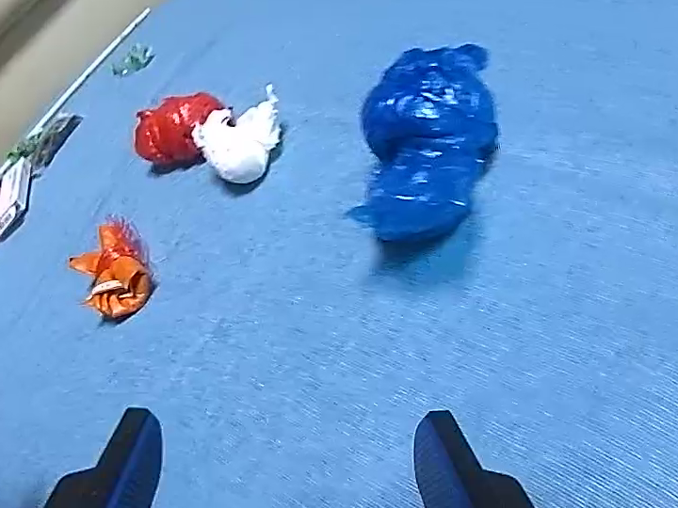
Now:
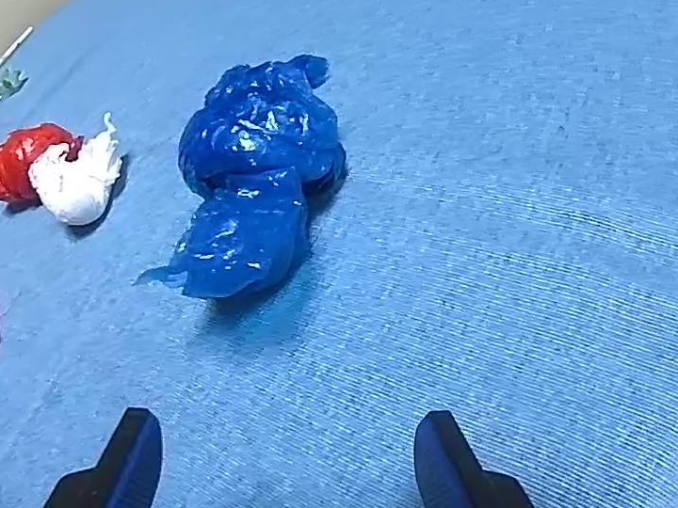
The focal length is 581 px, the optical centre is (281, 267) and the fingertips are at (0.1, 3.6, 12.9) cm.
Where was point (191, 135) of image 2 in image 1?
[375, 103]
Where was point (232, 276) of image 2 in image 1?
[436, 212]
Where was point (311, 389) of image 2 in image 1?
[478, 319]
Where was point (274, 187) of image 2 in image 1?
[454, 149]
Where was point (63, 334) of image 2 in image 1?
[230, 277]
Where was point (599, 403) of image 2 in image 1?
out of view
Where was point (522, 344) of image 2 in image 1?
[648, 284]
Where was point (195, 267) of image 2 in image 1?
[395, 207]
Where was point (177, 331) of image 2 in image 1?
[350, 273]
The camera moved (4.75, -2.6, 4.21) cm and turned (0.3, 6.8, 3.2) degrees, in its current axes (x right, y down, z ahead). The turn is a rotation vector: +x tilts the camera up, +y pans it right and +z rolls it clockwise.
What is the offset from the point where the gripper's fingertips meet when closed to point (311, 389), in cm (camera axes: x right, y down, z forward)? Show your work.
In image 1: (478, 319)
Lens distortion: too large to triangulate
Estimated depth: about 21.3 cm
Right of the camera = (x - centre x) * depth / focal length = (311 - 281) * 21.3 / 581 = 1.1 cm
Down from the camera = (y - centre y) * depth / focal length = (389 - 267) * 21.3 / 581 = 4.5 cm
From the fingertips = (right, down, depth) - fingertips = (1.1, 4.5, 21.3) - (0.1, 3.6, 12.9) = (1.0, 0.9, 8.4) cm
Would closing now pinch that exact spot? no
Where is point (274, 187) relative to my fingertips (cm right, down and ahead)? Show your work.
In image 1: (454, 149)
Lens distortion: too large to triangulate
Estimated depth: about 21.8 cm
Right of the camera = (x - centre x) * depth / focal length = (274 - 281) * 21.8 / 581 = -0.3 cm
Down from the camera = (y - centre y) * depth / focal length = (187 - 267) * 21.8 / 581 = -3.0 cm
From the fingertips = (right, down, depth) - fingertips = (-0.3, -3.0, 21.8) - (0.1, 3.6, 12.9) = (-0.4, -6.6, 8.9) cm
Would closing now pinch that exact spot? no
